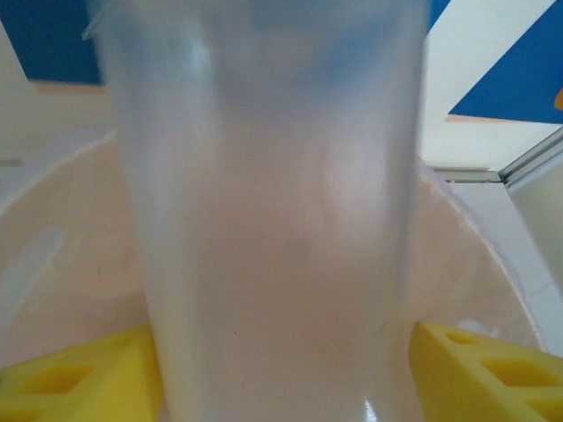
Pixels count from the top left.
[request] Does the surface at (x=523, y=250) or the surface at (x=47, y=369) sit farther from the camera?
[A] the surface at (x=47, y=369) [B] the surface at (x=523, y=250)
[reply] B
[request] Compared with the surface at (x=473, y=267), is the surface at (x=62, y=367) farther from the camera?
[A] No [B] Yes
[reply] A
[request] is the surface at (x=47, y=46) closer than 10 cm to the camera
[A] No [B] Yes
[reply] A
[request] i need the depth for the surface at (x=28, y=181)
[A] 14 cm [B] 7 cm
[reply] A
